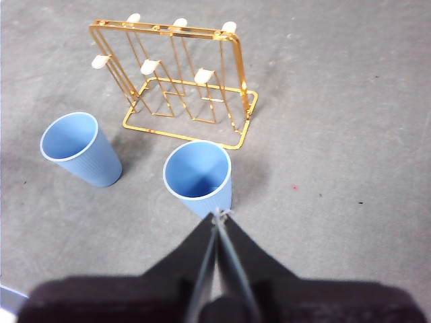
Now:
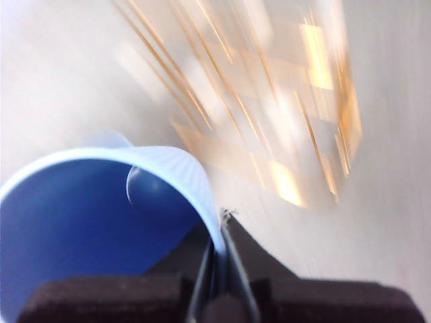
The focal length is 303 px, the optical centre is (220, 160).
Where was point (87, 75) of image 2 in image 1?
[29, 86]
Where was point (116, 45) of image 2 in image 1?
[57, 63]
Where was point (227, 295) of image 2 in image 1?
on the gripper
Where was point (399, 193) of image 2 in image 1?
[285, 139]
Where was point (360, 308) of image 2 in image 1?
on the gripper
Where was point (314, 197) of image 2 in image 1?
[228, 151]
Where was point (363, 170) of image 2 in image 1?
[260, 129]
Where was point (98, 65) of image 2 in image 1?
[40, 78]
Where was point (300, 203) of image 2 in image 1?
hidden
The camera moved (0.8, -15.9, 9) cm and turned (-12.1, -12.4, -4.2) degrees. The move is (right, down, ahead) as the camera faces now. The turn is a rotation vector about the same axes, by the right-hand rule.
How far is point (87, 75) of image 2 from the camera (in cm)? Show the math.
Match in image 1: (29, 86)
Lens distortion: small
Corrected for the turn = (29, 86) rotated by (12.1, 12.4, 4.2) degrees = (108, 14)
Disparity in y = 14 - 75 = -61 px
Pixels from centre = 14 - 160 = -146 px
Depth = (focal length * move down - pixels from centre * move ahead) / disparity = (303 * (-15.9) - (-146) * 9) / (-61) = (-4817.7 - (-1314)) / (-61) = -3503.7 / (-61) = 57.4 cm
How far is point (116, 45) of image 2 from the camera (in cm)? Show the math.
Match in image 1: (57, 63)
Lens distortion: small
Corrected for the turn = (57, 63) rotated by (12.1, 12.4, 4.2) degrees = (133, -11)
Disparity in y = -11 - 45 = -56 px
Pixels from centre = -11 - 160 = -171 px
Depth = (focal length * move down - pixels from centre * move ahead) / disparity = (303 * (-15.9) - (-171) * 9) / (-56) = (-4817.7 - (-1539)) / (-56) = -3278.7 / (-56) = 58.5 cm
